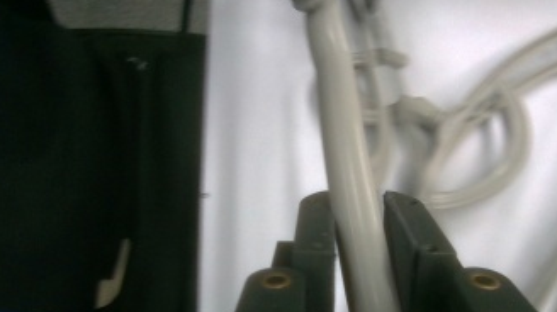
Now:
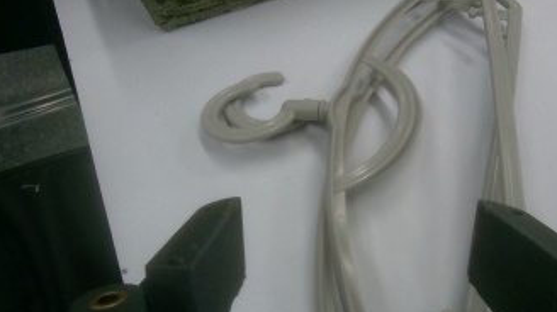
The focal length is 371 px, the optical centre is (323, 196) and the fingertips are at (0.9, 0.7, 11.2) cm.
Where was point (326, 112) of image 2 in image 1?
[438, 123]
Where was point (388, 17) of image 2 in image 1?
[539, 40]
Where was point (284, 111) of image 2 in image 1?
[398, 105]
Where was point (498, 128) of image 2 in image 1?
out of view
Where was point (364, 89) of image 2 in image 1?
[482, 111]
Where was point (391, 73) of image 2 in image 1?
[515, 105]
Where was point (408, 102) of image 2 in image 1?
[518, 144]
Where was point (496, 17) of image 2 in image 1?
out of view
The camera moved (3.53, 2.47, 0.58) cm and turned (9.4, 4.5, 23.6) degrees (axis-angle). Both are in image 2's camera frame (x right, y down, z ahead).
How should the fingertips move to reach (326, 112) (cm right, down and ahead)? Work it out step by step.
Match in image 1: (438, 123)
Lens distortion: small
Corrected for the turn = (438, 123) rotated by (-9.4, -4.5, -23.6) degrees = (380, 152)
Parallax in x = 380 - 326 = 54 px
Pixels from centre = 380 - 323 = 57 px
Depth = (focal length * move right - pixels from centre * move ahead) / parallax = (371 * 3.53 - 57 * 0.58) / 54 = (1309.63 - 33.06) / 54 = 1276.57 / 54 = 23.6 cm
Right of the camera = (x - centre x) * depth / focal length = (326 - 323) * 23.6 / 371 = 0.2 cm
Down from the camera = (y - centre y) * depth / focal length = (112 - 196) * 23.6 / 371 = -5.3 cm
Offset = (right, down, depth) - fingertips = (0.2, -5.3, 23.6) - (0.9, 0.7, 11.2) = (-0.7, -6.0, 12.4) cm
Would closing now pinch that exact spot? no
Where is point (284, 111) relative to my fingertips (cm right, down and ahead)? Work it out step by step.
Match in image 1: (398, 105)
Lens distortion: small
Corrected for the turn = (398, 105) rotated by (-9.4, -4.5, -23.6) degrees = (338, 151)
Parallax in x = 338 - 284 = 54 px
Pixels from centre = 338 - 323 = 15 px
Depth = (focal length * move right - pixels from centre * move ahead) / parallax = (371 * 3.53 - 15 * 0.58) / 54 = (1309.63 - 8.7) / 54 = 1300.93 / 54 = 24.1 cm
Right of the camera = (x - centre x) * depth / focal length = (284 - 323) * 24.1 / 371 = -2.5 cm
Down from the camera = (y - centre y) * depth / focal length = (111 - 196) * 24.1 / 371 = -5.5 cm
Offset = (right, down, depth) - fingertips = (-2.5, -5.5, 24.1) - (0.9, 0.7, 11.2) = (-3.4, -6.2, 12.9) cm
Would closing now pinch that exact spot? no
